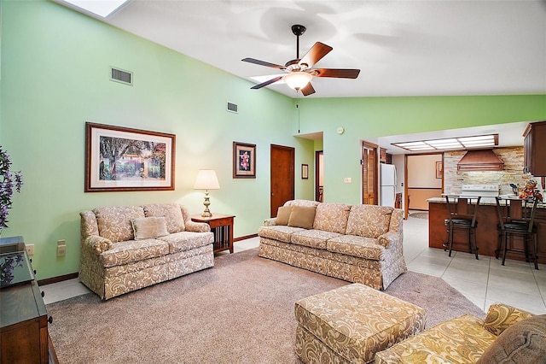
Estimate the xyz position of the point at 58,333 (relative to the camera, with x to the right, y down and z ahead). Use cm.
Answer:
(-171, 121, 213)

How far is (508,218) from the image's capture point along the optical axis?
13.5 feet

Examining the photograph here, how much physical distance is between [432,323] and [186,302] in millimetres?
2279

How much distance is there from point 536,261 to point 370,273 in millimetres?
2623

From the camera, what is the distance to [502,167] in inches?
267

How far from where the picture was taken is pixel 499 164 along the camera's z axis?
677 centimetres

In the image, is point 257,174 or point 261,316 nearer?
point 261,316

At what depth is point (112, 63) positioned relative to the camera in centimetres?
362

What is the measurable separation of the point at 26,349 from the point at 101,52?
12.0 feet

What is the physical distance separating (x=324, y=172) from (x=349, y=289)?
416 cm

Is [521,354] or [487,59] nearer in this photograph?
[521,354]

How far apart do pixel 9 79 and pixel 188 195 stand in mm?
2557

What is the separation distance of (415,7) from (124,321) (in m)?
3.72

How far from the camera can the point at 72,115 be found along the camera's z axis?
130 inches

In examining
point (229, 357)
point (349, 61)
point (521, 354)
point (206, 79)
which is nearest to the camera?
point (521, 354)

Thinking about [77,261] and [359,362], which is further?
[77,261]

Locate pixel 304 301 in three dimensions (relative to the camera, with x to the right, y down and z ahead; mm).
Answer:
(215, 820, 1841)

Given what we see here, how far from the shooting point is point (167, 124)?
4223mm

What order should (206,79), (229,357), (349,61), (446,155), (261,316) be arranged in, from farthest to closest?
1. (446,155)
2. (206,79)
3. (349,61)
4. (261,316)
5. (229,357)

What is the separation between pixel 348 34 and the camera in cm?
301

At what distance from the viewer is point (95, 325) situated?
2.27 m

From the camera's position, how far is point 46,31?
123 inches

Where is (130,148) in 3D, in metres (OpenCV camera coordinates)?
(-2.03, -0.48, 3.79)
